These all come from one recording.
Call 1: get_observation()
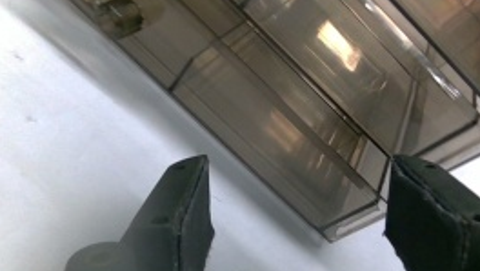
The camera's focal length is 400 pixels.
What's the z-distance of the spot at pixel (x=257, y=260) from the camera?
123 millimeters or so.
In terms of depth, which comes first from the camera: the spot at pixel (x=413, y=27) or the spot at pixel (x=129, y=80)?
The spot at pixel (x=413, y=27), it seems.
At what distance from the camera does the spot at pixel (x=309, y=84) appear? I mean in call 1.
About 127 millimeters.
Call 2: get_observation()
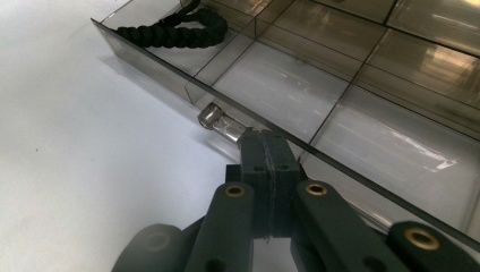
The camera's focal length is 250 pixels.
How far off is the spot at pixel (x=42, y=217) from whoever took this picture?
About 120 millimeters.
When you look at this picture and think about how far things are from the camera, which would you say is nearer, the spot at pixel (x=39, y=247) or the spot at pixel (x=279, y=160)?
It's the spot at pixel (x=279, y=160).
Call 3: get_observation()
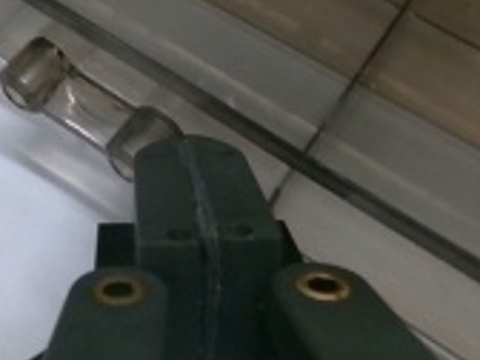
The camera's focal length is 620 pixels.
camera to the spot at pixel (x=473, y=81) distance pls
That's 136 millimeters.
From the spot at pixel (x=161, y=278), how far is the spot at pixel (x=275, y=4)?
Just about 98 millimeters.
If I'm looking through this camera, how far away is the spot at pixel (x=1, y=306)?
I'd say 107 millimeters.
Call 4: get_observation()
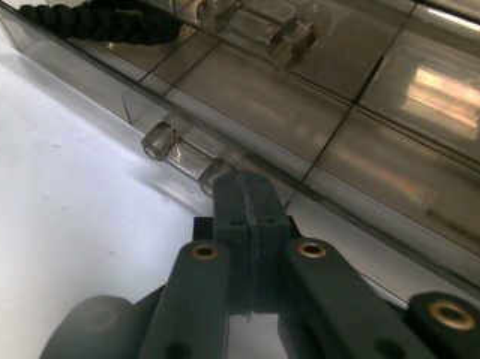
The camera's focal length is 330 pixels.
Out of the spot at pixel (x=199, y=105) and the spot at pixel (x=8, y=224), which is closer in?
The spot at pixel (x=8, y=224) is in front.
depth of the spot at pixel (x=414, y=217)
About 112 millimeters.
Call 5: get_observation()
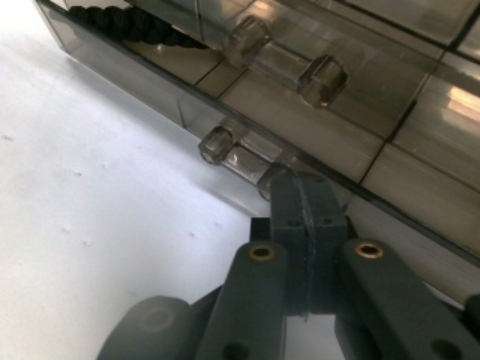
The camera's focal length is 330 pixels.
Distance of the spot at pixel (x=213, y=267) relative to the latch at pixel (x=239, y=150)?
The distance is about 43 millimeters.
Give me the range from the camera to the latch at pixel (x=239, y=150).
Approximately 99 millimeters.
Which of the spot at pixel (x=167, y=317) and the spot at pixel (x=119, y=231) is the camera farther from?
That would be the spot at pixel (x=119, y=231).
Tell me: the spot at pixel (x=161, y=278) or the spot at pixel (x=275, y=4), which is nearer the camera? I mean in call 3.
The spot at pixel (x=161, y=278) is nearer the lens.
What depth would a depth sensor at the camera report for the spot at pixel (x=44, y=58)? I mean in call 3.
93 millimeters or so.
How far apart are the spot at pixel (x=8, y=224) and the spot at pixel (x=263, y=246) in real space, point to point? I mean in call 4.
Roughly 97 millimeters.
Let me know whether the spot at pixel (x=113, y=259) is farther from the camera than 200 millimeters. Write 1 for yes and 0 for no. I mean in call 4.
0
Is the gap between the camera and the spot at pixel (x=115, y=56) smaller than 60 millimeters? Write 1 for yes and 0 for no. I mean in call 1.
0
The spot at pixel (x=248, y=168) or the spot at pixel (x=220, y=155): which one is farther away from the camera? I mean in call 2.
The spot at pixel (x=220, y=155) sits farther back.
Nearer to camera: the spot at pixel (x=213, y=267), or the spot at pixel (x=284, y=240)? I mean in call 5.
The spot at pixel (x=284, y=240) is in front.
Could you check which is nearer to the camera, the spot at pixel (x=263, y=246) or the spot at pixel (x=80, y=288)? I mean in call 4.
The closer one is the spot at pixel (x=263, y=246).
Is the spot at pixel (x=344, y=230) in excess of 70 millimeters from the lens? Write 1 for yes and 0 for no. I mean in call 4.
1
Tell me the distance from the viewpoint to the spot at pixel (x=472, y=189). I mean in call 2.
The camera is 113 millimeters from the spot at pixel (x=472, y=189).
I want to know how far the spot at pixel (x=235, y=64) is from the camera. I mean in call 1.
That's 136 millimeters.
